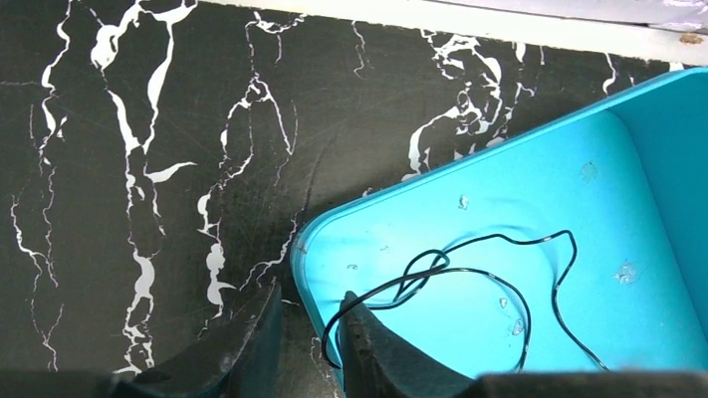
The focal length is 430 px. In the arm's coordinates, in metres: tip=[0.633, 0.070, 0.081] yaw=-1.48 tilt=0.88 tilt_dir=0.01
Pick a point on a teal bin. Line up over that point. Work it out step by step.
Teal bin: pixel (621, 174)
Spot straight below the gripper: (306, 294)
Gap right in the image ~ 0.163 m
Gap up in the image ~ 0.051 m
Image right, in the arm's axes = (cos(yaw), sin(yaw)) = (cos(-1.48), sin(-1.48)) = (0.091, -0.996)
Image up, in the arm's axes = (-sin(yaw), cos(yaw)) = (0.996, 0.091)
Move = gap right * image right + gap up * image up = 0.163 * (0.091, -0.996) + 0.051 * (0.996, 0.091) = (0.066, -0.158) m
Target = tip + move = (0.633, 0.070) + (0.066, -0.158) = (0.699, -0.088) m
Distance to move = sqrt(0.066**2 + (-0.158)**2) = 0.171 m
Lined up already (within 0.02 m)? 0.171 >= 0.02, so no
